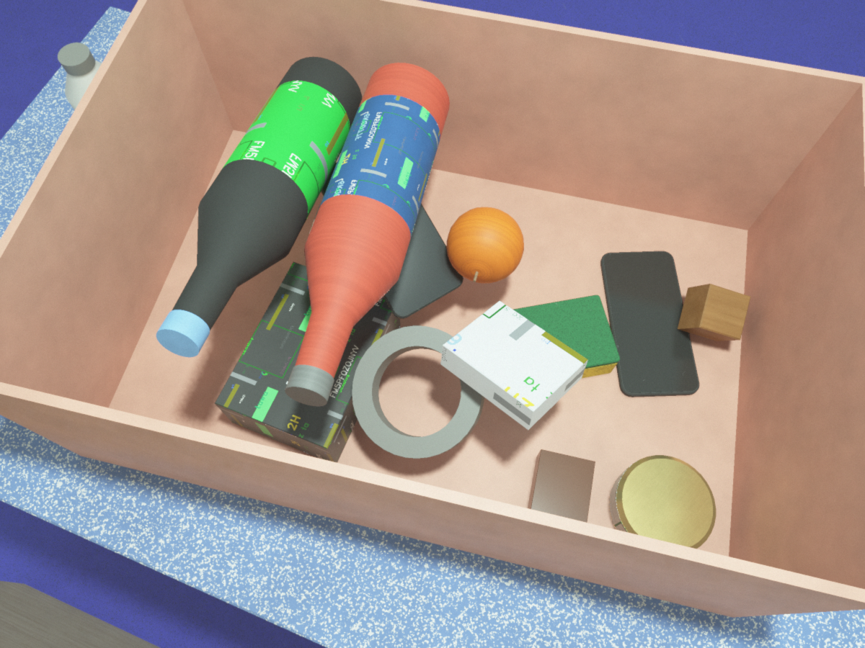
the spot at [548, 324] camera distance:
659 mm
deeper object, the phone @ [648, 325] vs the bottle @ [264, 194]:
the phone
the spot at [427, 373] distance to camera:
675 mm
